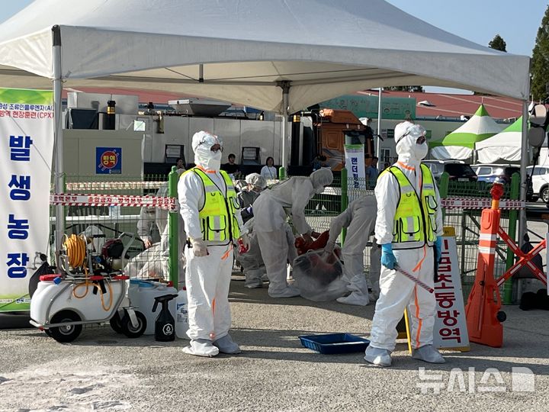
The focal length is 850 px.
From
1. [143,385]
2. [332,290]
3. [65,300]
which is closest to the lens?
[143,385]

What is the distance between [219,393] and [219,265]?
152 centimetres

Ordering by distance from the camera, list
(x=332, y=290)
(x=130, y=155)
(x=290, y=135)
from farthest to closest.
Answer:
(x=290, y=135)
(x=130, y=155)
(x=332, y=290)

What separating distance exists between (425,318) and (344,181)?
505 cm

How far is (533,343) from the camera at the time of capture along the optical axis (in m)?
8.38

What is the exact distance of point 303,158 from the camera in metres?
24.7

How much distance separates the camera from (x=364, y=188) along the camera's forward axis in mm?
12414

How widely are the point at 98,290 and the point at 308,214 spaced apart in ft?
18.2

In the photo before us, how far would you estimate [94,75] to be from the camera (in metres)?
8.15

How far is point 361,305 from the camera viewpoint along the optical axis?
10359 mm

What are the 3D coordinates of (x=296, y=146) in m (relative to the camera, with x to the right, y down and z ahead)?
(0.64, -1.70, 24.09)

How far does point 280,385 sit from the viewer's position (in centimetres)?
656

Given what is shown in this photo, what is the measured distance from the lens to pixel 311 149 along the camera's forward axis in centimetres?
2458

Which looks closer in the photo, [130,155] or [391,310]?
[391,310]

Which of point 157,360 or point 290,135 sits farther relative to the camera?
point 290,135

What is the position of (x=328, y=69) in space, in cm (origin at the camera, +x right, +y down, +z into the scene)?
(80, -202, 1259)

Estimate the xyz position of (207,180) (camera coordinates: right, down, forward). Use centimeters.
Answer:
(-60, -23, 754)

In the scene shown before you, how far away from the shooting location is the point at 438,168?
31188mm

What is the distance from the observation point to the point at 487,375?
697 centimetres

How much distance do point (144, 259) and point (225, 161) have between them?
13.7 meters

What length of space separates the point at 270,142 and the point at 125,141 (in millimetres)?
9733

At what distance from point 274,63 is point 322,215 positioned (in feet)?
7.95

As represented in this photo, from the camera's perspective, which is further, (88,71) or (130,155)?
(130,155)
